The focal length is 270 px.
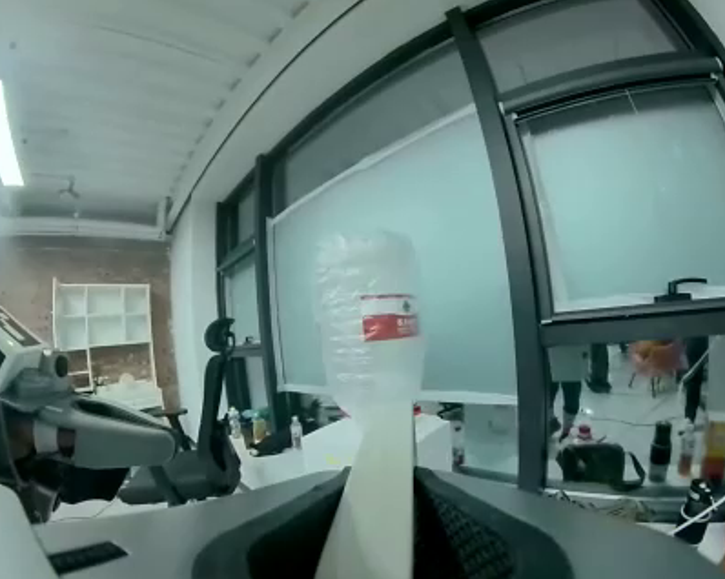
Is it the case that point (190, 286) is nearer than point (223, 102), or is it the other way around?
point (223, 102)

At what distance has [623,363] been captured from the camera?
688 millimetres

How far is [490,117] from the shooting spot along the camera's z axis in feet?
3.04

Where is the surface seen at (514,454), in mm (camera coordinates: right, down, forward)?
(626, 668, 900)

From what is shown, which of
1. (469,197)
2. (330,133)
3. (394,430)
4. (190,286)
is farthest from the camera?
(190,286)

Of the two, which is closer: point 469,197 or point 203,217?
point 469,197

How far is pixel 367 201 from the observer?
1.43 meters

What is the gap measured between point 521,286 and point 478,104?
0.76 m

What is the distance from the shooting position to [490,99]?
92.9cm

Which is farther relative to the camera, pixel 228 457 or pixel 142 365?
pixel 142 365

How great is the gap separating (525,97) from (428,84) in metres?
0.59

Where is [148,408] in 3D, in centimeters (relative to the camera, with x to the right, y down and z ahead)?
(-234.2, 118.9, 240.2)

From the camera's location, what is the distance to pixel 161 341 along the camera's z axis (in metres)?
2.97

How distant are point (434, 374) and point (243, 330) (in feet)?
6.02

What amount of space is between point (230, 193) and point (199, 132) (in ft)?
2.30

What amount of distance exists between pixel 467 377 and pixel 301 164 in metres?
1.79

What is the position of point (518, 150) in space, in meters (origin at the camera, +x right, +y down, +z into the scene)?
(0.544, -0.521, 0.869)

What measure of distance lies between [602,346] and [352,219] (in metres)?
1.29

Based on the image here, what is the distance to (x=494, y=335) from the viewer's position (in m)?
0.94

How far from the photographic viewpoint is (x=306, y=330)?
5.667 feet

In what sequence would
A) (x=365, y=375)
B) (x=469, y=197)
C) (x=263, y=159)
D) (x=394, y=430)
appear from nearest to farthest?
1. (x=394, y=430)
2. (x=365, y=375)
3. (x=469, y=197)
4. (x=263, y=159)

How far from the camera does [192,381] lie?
248.2cm

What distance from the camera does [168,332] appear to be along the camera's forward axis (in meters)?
3.06
